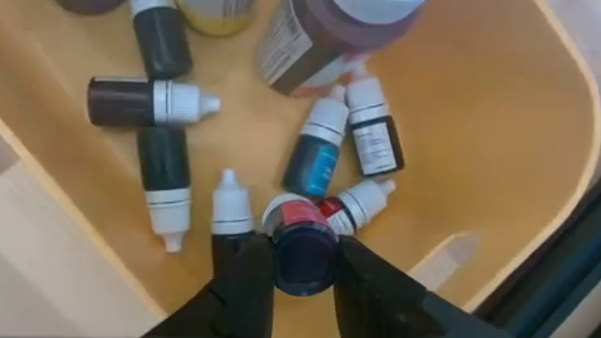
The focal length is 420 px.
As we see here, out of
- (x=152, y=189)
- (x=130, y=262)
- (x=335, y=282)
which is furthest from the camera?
(x=152, y=189)

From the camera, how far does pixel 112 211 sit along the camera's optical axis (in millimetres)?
141

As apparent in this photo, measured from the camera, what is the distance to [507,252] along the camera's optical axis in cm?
12.1

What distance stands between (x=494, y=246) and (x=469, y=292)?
0.059 feet

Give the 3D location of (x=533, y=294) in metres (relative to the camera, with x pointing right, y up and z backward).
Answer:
(0.102, -0.056, -0.190)

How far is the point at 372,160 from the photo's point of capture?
6.87 inches

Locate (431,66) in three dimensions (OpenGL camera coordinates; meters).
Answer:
(0.050, 0.039, -0.165)

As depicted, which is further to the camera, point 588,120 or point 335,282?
point 588,120

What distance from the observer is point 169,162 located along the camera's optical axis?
0.154 meters

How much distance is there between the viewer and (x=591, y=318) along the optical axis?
22.6 cm

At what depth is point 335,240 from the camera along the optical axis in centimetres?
9.8

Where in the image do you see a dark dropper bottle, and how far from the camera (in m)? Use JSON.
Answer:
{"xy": [305, 257], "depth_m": 0.096}

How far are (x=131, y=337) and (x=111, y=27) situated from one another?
13.1 centimetres

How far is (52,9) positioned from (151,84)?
5.3 cm

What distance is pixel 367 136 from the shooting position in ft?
0.571

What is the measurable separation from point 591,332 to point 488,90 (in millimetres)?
162

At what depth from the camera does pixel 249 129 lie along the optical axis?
0.178 meters

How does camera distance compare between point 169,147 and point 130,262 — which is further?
point 169,147
